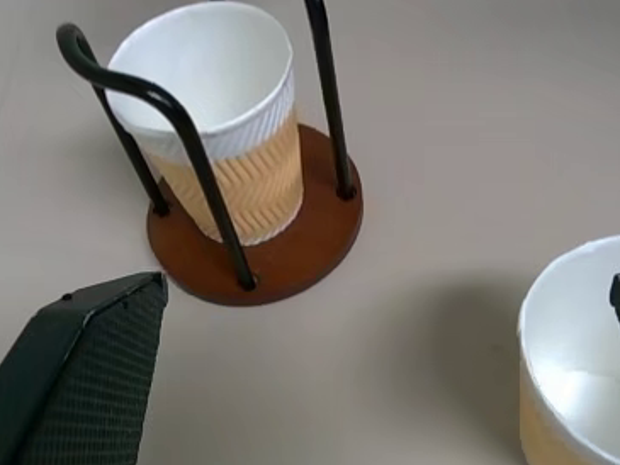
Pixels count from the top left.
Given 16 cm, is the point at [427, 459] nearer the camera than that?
No.
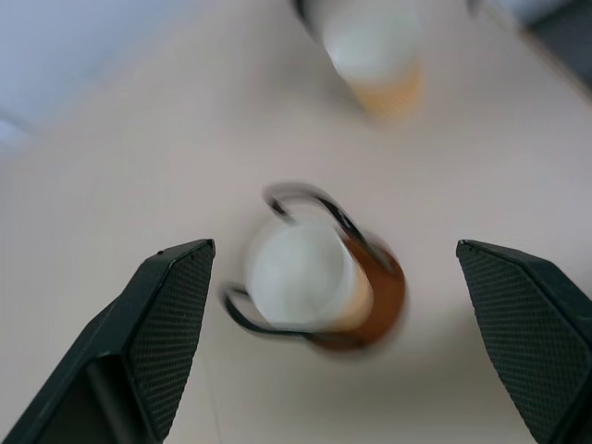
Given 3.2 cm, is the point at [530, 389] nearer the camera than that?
No.
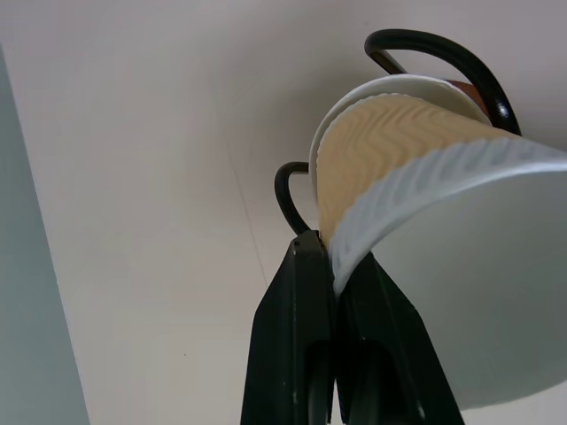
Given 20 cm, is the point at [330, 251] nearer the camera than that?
Yes.
